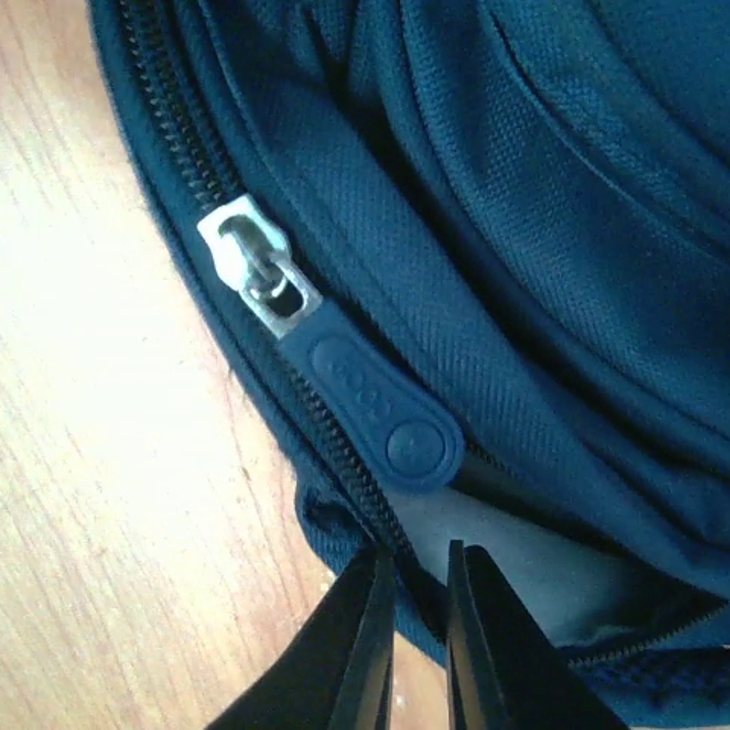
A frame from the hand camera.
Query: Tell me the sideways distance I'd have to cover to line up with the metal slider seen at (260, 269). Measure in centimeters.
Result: left by 2.3
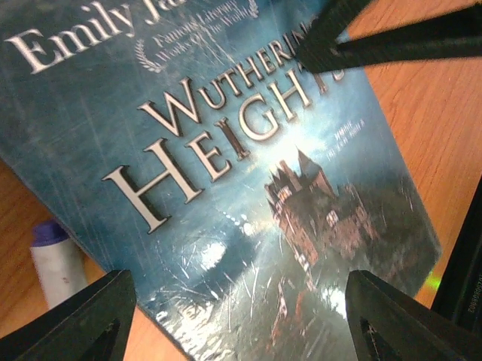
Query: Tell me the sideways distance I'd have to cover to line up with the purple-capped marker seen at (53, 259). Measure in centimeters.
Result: left by 6.4
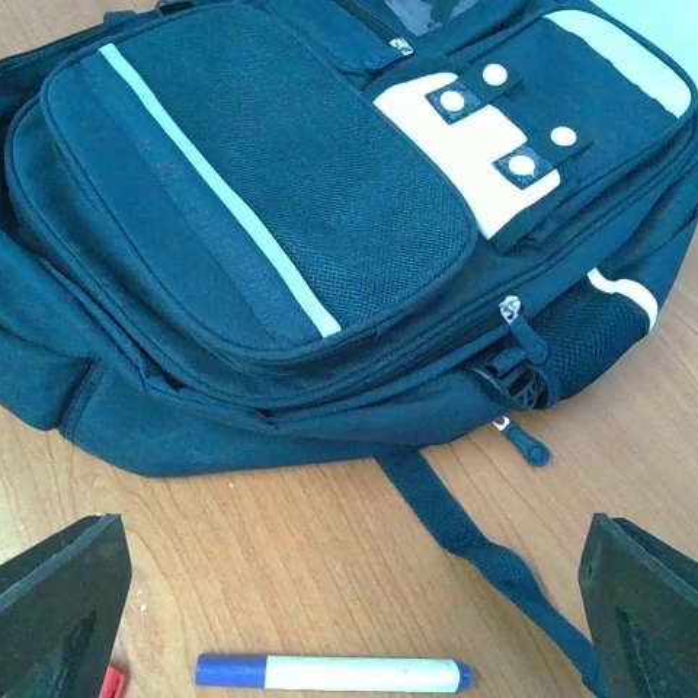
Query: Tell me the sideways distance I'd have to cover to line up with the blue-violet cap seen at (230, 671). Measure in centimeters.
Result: left by 5.3
